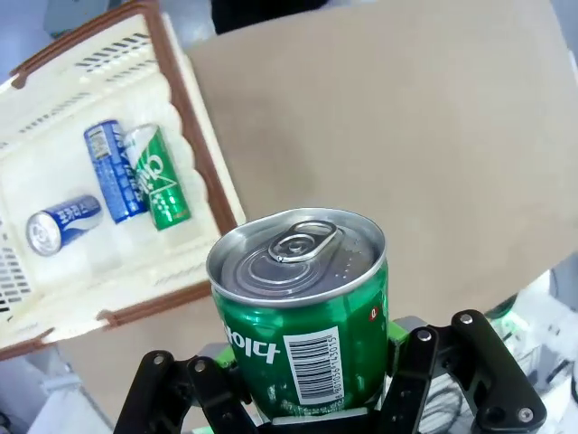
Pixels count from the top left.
How much more distant from the viewpoint is the surface at [564, 232] than the surface at [224, 126]? Round it. Tell me briefly.

The surface at [564, 232] sits 14 cm further back.

How much more distant from the viewpoint is the surface at [483, 75] than the surface at [76, 131]? Round it. Tell me briefly.

The surface at [483, 75] sits 8 cm further back.

How much more distant from the viewpoint is the surface at [18, 276] than the surface at [400, 334]? Round it. Tell me briefly.

The surface at [18, 276] sits 27 cm further back.

